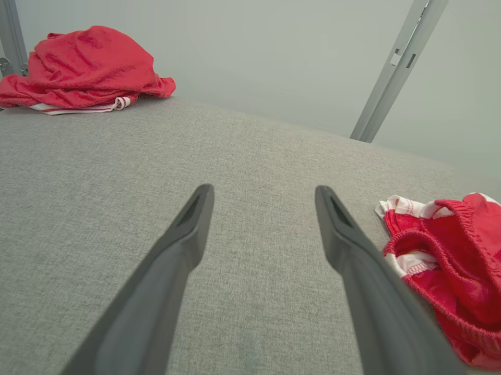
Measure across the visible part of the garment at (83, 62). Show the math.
Real size ≈ 10.6 cm
Edges: (82, 31), (86, 112)
Apparent size = √((86 − 82)² + (112 − 31)²) = 81 px
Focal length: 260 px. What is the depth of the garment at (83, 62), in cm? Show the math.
Distance = focal length × real size / apparent size = 260 × 10.6 / 81 = 34.0 cm
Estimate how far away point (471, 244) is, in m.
0.177
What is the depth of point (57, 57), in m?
0.311
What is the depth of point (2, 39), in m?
0.655
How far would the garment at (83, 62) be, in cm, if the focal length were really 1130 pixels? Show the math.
Distance = focal length × real size / apparent size = 1130 × 10.6 / 81 = 147.9 cm
